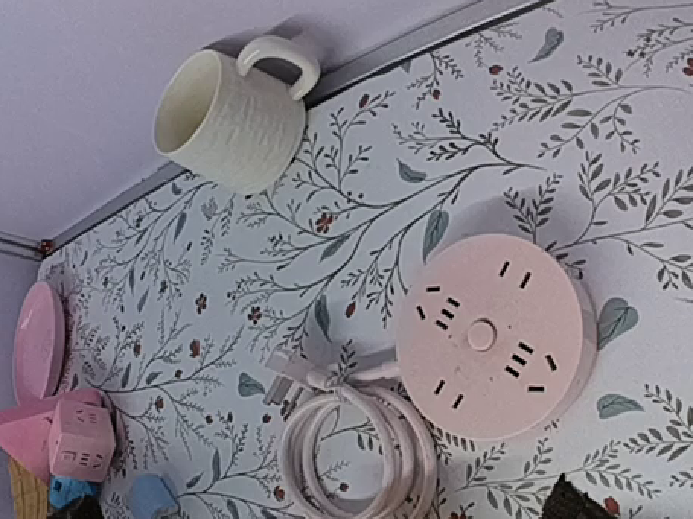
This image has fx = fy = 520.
whats closer to the camera pixel (14, 359) or pixel (67, 515)
[A] pixel (14, 359)
[B] pixel (67, 515)
Answer: [B] pixel (67, 515)
Which is farther from the spot the photo was taken from, pixel (332, 14) or pixel (40, 90)?
[A] pixel (332, 14)
[B] pixel (40, 90)
Answer: [B] pixel (40, 90)
Of pixel (664, 70) and pixel (547, 57), which sits deeper in the scene?
[A] pixel (664, 70)
[B] pixel (547, 57)
Answer: [B] pixel (547, 57)
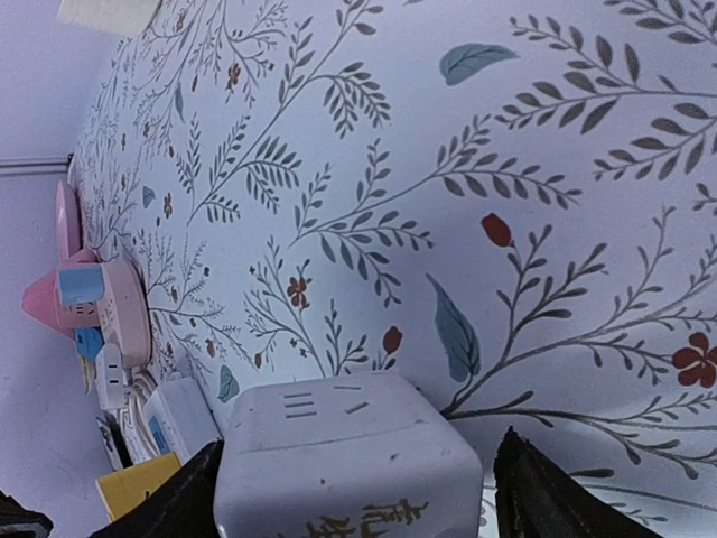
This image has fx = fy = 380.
whats closer to the camera pixel (390, 98) or pixel (301, 360)
[A] pixel (390, 98)
[B] pixel (301, 360)
Answer: [A] pixel (390, 98)
Which is farther from the spot the photo was taken from, pixel (308, 113) or pixel (216, 218)?
[A] pixel (308, 113)
[B] pixel (216, 218)
Answer: [B] pixel (216, 218)
Of pixel (424, 250) and pixel (66, 84), which sits deeper in the scene?
[A] pixel (66, 84)
[B] pixel (424, 250)
Answer: [A] pixel (66, 84)
